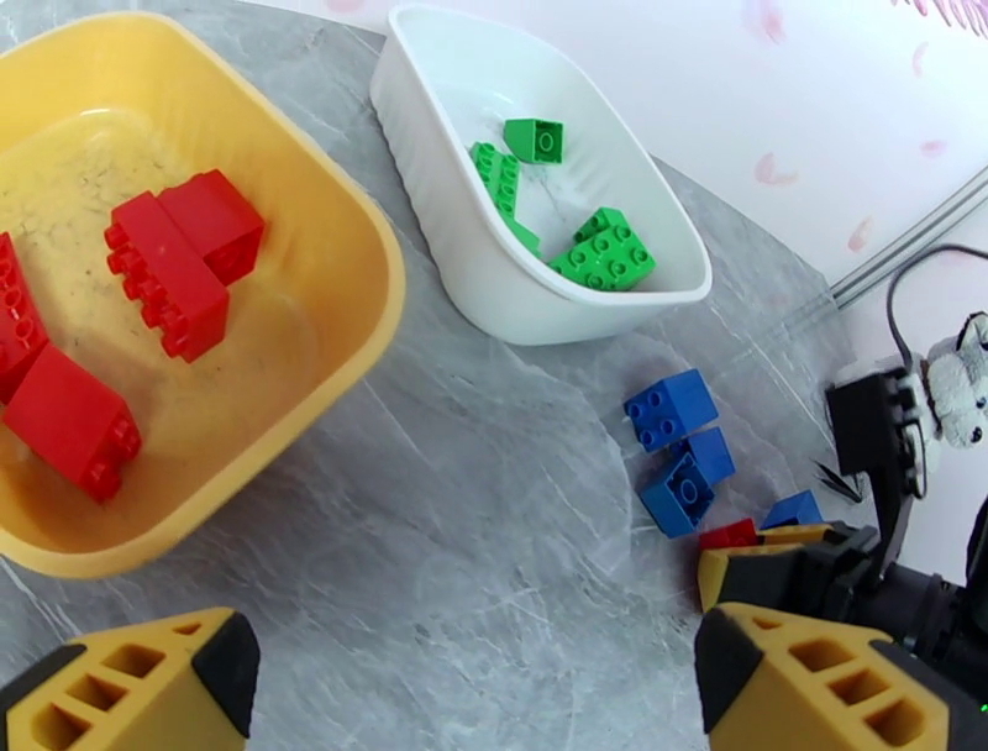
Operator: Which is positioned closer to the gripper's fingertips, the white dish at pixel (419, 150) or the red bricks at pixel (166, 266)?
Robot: red bricks
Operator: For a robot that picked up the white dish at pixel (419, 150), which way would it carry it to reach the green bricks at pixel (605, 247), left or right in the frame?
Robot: right
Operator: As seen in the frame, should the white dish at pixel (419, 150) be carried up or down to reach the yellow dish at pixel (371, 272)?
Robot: down
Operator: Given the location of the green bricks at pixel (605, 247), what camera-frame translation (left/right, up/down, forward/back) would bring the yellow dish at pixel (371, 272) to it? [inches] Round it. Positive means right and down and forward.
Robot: (4, -1, 4)
